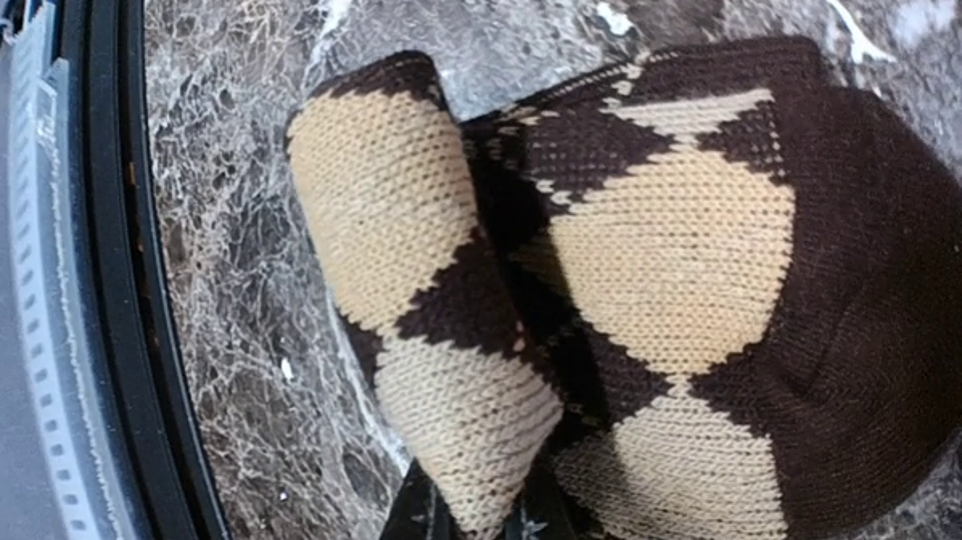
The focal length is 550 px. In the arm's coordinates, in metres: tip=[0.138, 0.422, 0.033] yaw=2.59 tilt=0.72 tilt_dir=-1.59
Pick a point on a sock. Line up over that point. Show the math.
Sock: at (666, 269)
Going straight down, the gripper lands at: (480, 483)
Gap right in the picture ≈ 0.026 m
Gap up in the picture ≈ 0.032 m
Picture right, in the arm's axes = (cos(yaw), sin(yaw)) = (cos(2.59), sin(2.59)) = (-0.852, 0.524)
Picture up, in the arm's axes = (-sin(yaw), cos(yaw)) = (-0.524, -0.852)
Move = gap right × picture right + gap up × picture up = 0.026 × (-0.852, 0.524) + 0.032 × (-0.524, -0.852) = (-0.039, -0.014) m
New position = tip + move = (0.138, 0.422) + (-0.039, -0.014) = (0.099, 0.408) m
Length of the move = √((-0.039)² + (-0.014)²) = 0.041 m
Already lined up (within 0.02 m)? 0.041 ≥ 0.02, so no
